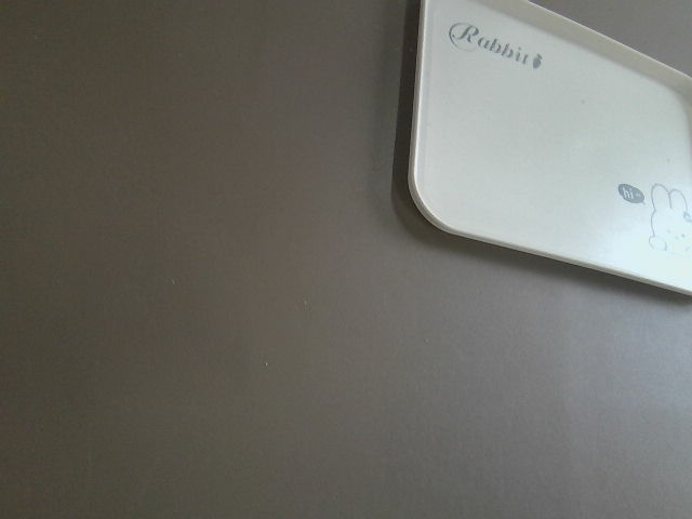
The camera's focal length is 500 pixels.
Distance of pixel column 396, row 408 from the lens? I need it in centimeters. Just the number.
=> 28.1
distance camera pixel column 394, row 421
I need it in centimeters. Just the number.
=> 27.9
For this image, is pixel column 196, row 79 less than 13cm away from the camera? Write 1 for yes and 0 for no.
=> 0
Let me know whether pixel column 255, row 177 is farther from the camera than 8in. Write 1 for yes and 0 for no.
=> 1
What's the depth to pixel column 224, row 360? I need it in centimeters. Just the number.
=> 25.4
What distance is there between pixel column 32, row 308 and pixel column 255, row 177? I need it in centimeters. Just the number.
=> 12.9
